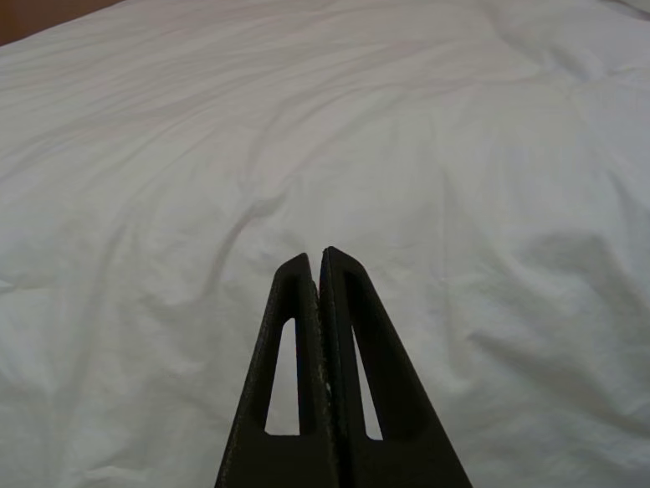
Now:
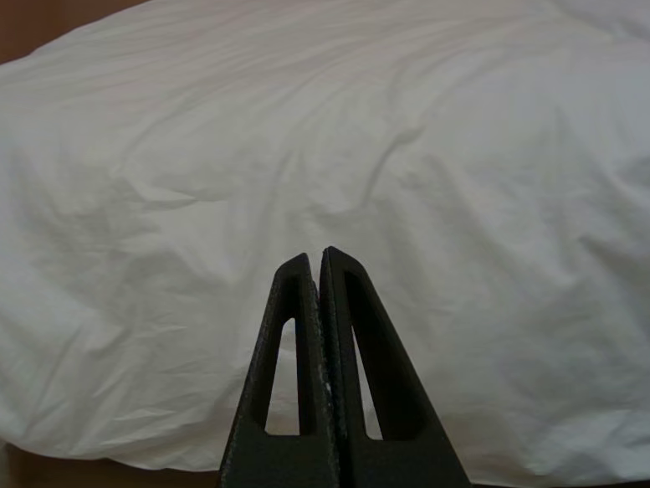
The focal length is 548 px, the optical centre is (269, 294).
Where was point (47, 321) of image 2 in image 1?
out of view
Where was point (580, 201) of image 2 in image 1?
[471, 288]
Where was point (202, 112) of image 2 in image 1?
[34, 174]
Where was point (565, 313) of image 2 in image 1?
[459, 424]
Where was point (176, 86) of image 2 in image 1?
[29, 135]
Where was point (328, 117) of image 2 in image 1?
[173, 182]
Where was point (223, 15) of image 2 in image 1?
[136, 38]
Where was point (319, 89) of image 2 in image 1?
[172, 145]
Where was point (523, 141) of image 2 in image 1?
[402, 212]
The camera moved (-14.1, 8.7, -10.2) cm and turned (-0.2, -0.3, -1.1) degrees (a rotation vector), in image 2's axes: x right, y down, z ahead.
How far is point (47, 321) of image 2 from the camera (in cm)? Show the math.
Same point in image 1: out of view, so can't triangulate
Depth by eye ≈ 58.9 cm
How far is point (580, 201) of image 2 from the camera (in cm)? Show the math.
Same point in image 1: (471, 288)
Lens distortion: small
Without the rotation = (471, 288) rotated by (0.2, 0.3, 1.1) degrees = (474, 290)
Disparity in x = 474 - 580 = -106 px
Pixels from centre = 474 - 269 = 205 px
Depth = (focal length × move right - pixels from centre × move ahead) / disparity = (548 × (-14.1) - 205 × (-10.2)) / (-106) = (-7726.8 - (-2091)) / (-106) = -5635.8 / (-106) = 53.2 cm
